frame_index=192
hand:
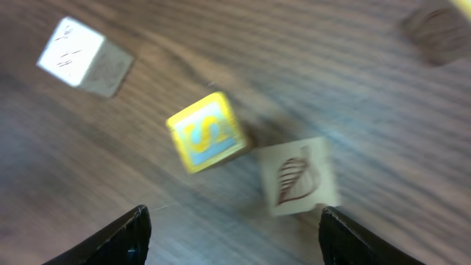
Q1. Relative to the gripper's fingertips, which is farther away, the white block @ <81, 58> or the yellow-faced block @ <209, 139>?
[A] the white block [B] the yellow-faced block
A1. [A]

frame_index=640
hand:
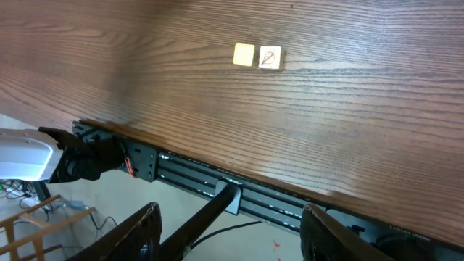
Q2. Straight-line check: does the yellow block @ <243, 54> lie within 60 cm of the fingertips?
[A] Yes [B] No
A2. [A]

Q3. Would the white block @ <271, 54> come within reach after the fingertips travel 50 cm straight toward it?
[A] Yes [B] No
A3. [A]

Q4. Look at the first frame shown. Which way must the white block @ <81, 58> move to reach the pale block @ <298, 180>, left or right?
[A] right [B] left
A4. [A]

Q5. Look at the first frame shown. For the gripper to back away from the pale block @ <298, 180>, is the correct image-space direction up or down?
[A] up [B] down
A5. [B]

